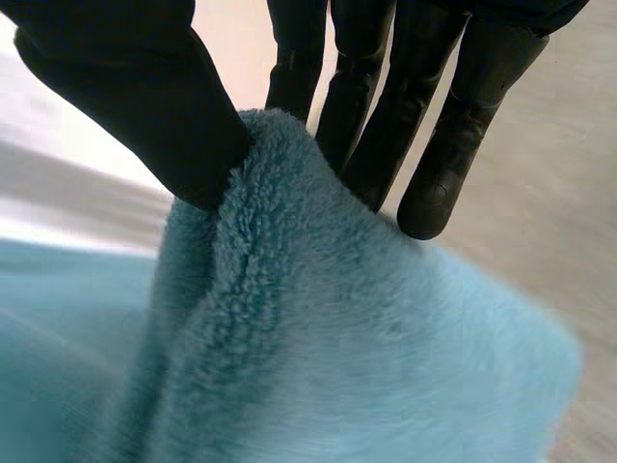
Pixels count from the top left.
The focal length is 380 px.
Pixel [581, 240] is at a depth of 0.54 metres.
The camera sees pixel [551, 188] at a depth of 0.57 metres.
The photo places pixel [574, 436] at a depth of 0.48 metres.
The distance separating pixel [265, 48] and pixel [542, 77] is roughly 0.52 metres.
Relative to the camera, pixel [541, 203] sits at a depth of 0.58 metres.
The depth of pixel [542, 77] is 0.59 metres.
The nearer to the camera, of pixel [265, 48] and pixel [545, 100], is pixel [545, 100].
The Euclidean distance from pixel [574, 436] to pixel [581, 240] measures 0.26 metres.
